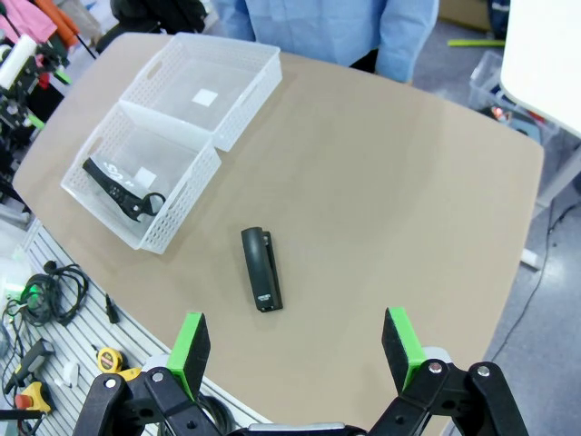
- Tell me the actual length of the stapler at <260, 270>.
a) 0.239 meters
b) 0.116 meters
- b
